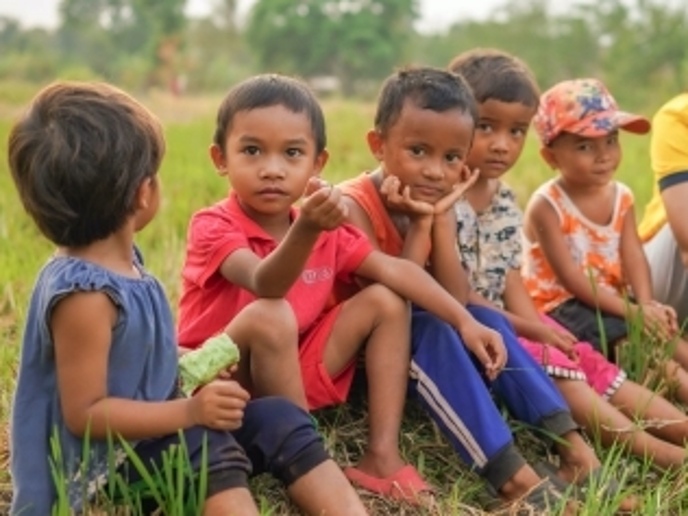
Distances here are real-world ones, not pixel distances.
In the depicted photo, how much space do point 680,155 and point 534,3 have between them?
2250 cm

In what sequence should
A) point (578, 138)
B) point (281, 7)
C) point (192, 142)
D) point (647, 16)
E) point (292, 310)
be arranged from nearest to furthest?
point (292, 310), point (578, 138), point (192, 142), point (647, 16), point (281, 7)

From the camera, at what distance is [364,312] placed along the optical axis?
2.50 meters

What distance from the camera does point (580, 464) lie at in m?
2.49

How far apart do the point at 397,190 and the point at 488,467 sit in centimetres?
66

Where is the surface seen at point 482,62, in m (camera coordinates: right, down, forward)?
(0.36, -0.52, 2.89)

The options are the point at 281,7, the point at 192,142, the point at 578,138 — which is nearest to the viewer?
the point at 578,138

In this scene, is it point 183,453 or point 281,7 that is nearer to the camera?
point 183,453

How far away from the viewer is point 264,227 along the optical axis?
2.54 metres

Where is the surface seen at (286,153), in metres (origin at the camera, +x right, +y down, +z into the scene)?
(-0.12, -0.23, 2.43)

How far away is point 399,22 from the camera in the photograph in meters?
36.2

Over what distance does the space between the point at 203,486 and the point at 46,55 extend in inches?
1340

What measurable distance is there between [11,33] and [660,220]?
42.2 meters

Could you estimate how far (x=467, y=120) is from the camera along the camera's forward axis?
257cm

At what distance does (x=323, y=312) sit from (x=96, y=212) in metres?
0.72

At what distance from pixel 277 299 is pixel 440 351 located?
406mm

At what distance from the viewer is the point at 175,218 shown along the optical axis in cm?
538

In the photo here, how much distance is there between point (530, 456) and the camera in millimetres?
2632

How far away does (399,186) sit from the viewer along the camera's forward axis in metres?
2.60

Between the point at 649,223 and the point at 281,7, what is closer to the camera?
the point at 649,223

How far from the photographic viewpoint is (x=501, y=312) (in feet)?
8.79

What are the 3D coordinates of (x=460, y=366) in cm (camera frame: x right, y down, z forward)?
(26, 24, 246)

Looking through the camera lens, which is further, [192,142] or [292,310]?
[192,142]
